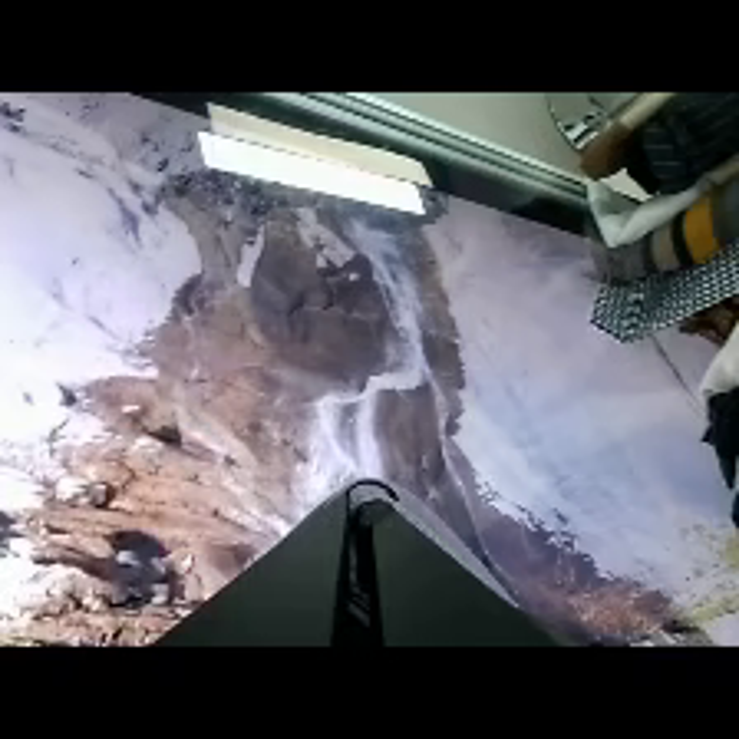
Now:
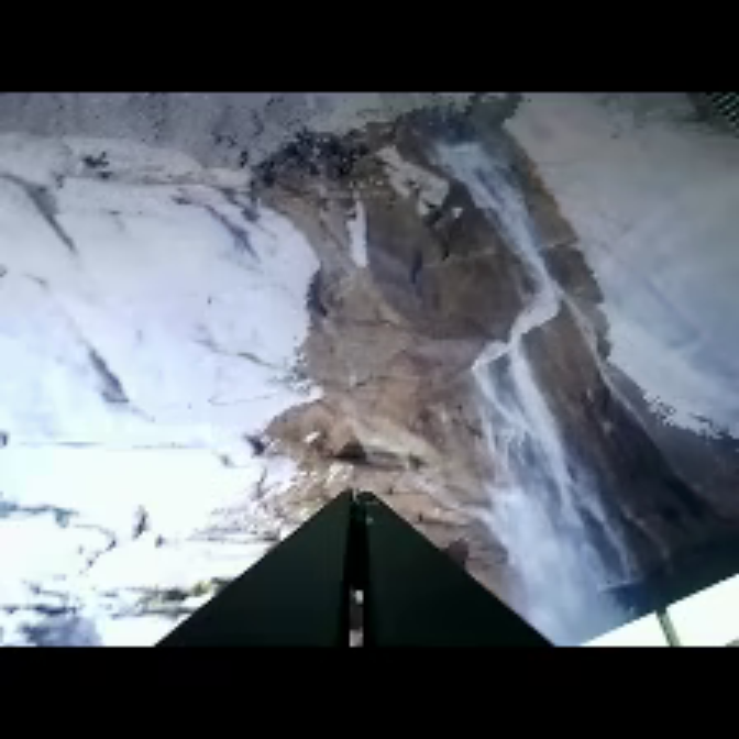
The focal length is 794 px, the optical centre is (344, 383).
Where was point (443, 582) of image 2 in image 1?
on the gripper
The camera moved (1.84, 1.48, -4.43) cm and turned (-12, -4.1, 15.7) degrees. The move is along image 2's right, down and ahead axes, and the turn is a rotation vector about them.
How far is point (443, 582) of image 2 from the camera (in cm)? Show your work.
Match in image 1: it moves with the camera, so can't triangulate
Depth by eye ≈ 12.4 cm
